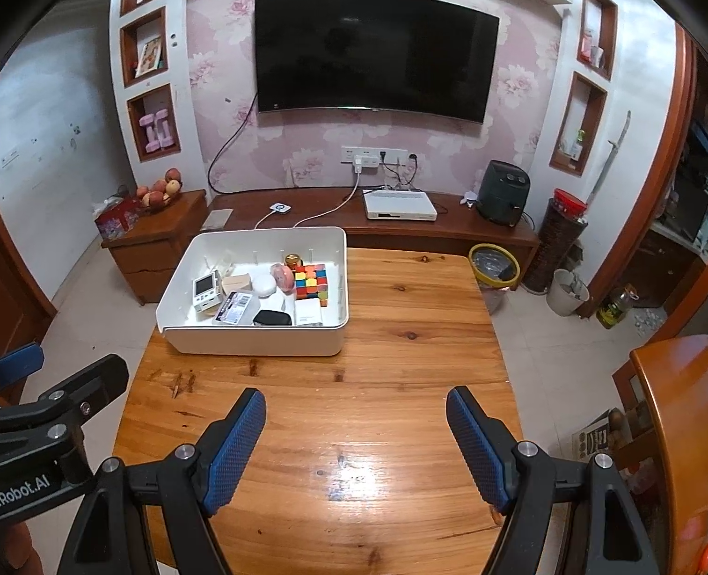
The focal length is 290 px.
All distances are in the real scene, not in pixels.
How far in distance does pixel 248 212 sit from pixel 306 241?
890 millimetres

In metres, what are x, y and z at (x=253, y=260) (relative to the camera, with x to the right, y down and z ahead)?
(-0.208, -0.058, 0.577)

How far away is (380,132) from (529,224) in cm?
93.1

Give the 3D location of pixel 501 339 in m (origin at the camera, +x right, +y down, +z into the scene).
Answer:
(0.709, 0.237, 1.242)

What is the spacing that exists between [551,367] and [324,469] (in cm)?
130.2

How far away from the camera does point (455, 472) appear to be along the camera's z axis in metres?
0.311

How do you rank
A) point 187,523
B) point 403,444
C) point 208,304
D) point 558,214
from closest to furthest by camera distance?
1. point 187,523
2. point 403,444
3. point 208,304
4. point 558,214

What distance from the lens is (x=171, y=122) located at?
1044 mm

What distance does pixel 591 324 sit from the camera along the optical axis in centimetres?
133.1

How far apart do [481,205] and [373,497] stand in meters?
1.409

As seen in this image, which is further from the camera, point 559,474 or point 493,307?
point 493,307

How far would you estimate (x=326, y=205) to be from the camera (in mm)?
1332

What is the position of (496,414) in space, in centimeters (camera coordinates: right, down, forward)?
(21.8, 18.9, 37.2)

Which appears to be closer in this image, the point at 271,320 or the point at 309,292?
the point at 271,320

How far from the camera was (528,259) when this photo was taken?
1325 mm

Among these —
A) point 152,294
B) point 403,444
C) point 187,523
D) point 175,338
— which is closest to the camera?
point 187,523

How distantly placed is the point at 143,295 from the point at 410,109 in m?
1.633

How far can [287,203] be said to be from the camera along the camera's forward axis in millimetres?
1343

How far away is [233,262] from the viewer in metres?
0.574

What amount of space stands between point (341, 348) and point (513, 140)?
4.857 ft

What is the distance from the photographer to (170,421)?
338mm

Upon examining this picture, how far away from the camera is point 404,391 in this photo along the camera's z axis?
40.0cm

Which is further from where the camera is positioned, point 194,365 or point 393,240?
point 393,240
